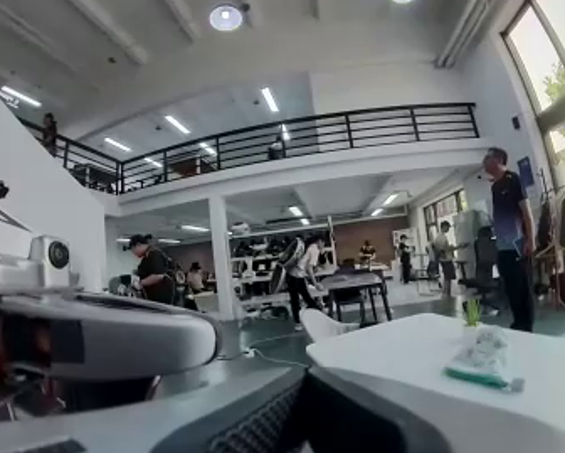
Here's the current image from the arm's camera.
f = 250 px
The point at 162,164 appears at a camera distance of 5.21 metres.
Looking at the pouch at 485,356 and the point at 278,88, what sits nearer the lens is the pouch at 485,356.
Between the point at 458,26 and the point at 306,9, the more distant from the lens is the point at 306,9.
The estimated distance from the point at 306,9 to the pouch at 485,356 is 5.72 metres.
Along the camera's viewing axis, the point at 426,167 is 3.94 metres out.
